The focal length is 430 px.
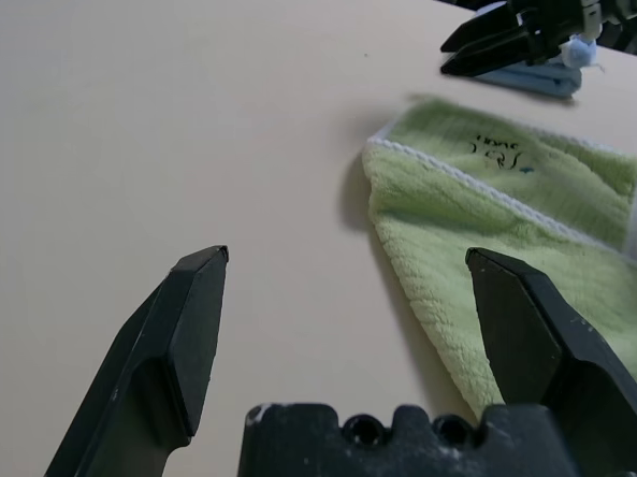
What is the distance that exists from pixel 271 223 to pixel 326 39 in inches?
13.02

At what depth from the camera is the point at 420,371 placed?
0.711 ft

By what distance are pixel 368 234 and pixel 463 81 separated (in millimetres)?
273

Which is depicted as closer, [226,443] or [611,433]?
[611,433]

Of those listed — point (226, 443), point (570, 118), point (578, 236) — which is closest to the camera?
point (226, 443)

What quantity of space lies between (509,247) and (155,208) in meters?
0.241

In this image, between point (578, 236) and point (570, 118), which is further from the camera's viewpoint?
point (570, 118)

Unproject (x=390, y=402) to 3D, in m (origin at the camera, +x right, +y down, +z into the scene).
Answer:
(0.035, 0.080, 0.205)

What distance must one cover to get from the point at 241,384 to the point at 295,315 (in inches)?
1.90

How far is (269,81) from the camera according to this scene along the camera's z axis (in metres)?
0.429

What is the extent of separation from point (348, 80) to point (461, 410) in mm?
347

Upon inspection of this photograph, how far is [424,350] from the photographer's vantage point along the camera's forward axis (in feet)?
0.739

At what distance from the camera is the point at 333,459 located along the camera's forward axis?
2.18 inches

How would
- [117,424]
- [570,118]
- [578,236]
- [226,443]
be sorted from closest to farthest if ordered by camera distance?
1. [117,424]
2. [226,443]
3. [578,236]
4. [570,118]

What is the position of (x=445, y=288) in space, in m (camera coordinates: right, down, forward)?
(0.076, 0.030, 0.254)

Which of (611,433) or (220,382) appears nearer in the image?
(611,433)

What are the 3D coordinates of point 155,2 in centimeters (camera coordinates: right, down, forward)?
(-21.8, -31.6, 56.6)

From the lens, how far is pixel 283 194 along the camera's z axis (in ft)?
1.010

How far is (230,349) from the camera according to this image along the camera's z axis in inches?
8.64

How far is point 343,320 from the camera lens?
23.5 cm

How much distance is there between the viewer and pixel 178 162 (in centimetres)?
32.7

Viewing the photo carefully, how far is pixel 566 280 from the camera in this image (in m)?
0.264

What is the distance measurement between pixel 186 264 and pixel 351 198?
215 mm
